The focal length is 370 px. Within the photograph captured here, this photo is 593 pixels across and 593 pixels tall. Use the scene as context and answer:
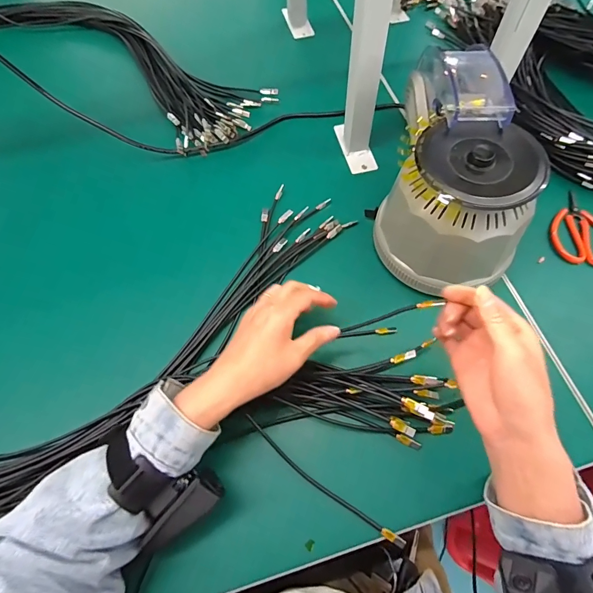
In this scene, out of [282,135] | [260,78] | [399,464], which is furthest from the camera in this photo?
[260,78]

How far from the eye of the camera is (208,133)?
0.540 metres

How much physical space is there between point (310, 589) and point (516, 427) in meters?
0.334

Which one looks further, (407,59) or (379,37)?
(407,59)

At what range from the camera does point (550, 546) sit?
0.271m

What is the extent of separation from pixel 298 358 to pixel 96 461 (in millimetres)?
180

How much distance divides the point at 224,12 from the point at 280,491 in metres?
0.876

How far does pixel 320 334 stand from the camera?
0.353 m

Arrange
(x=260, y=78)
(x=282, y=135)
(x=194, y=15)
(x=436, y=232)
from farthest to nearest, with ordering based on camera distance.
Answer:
1. (x=194, y=15)
2. (x=260, y=78)
3. (x=282, y=135)
4. (x=436, y=232)

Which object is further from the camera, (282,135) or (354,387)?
(282,135)

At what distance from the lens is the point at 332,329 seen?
361mm

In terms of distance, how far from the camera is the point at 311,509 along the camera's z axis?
416mm

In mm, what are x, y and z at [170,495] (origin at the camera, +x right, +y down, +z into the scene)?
(-103, 163, 319)

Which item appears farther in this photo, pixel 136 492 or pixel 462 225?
pixel 462 225

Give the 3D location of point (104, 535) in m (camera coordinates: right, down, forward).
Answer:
(-0.143, 0.177, 0.291)

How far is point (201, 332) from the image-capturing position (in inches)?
17.05

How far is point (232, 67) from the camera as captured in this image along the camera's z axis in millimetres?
658

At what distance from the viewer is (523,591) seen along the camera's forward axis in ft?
0.810

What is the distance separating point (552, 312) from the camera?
1.499ft

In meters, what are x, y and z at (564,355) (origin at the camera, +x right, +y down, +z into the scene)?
(0.332, 0.072, 0.457)

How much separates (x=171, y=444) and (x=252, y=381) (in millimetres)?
77

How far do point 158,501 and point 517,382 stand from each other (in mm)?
294

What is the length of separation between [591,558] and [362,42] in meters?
0.481
